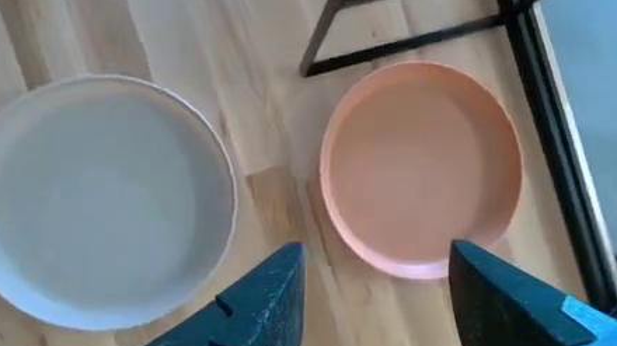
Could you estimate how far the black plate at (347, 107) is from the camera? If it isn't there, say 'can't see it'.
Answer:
can't see it
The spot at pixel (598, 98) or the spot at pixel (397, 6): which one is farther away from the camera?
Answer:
The spot at pixel (598, 98)
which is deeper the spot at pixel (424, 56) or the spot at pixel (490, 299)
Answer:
The spot at pixel (424, 56)
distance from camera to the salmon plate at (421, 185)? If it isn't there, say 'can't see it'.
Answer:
About 403 mm
